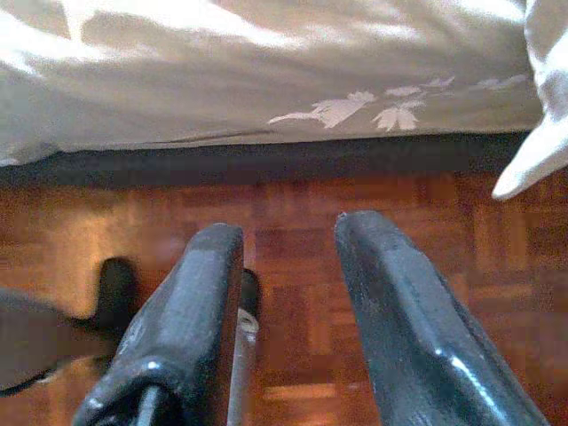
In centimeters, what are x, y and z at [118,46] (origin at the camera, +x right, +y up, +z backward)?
(-11.8, 11.9, -25.3)

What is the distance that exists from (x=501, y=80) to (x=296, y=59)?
7.31 inches

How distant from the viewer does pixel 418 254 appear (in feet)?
0.23

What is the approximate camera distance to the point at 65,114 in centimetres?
32.0

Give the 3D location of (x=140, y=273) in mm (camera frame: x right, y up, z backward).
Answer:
(-285, -126, -709)

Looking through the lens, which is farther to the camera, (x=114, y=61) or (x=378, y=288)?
(x=114, y=61)

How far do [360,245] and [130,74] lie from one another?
26.2 centimetres

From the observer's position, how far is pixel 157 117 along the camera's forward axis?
332 mm

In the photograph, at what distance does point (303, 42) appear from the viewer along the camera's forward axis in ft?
0.84

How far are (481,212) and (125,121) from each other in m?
0.71

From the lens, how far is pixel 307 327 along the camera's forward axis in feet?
2.31

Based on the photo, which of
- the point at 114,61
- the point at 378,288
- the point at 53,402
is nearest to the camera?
the point at 378,288

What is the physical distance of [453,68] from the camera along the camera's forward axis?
0.29 metres

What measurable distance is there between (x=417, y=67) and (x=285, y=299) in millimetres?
524

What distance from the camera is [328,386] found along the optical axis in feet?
2.30

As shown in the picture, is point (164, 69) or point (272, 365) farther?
point (272, 365)

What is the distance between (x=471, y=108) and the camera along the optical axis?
0.36 meters

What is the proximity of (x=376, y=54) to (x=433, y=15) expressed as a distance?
1.79 inches

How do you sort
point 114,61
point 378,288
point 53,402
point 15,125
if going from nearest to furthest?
point 378,288, point 114,61, point 15,125, point 53,402

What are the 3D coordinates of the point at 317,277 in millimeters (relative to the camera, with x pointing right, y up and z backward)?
(70, -134, -712)

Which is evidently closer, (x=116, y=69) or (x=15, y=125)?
(x=116, y=69)

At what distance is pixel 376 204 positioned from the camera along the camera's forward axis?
2.392 ft

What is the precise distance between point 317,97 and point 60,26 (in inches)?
7.95
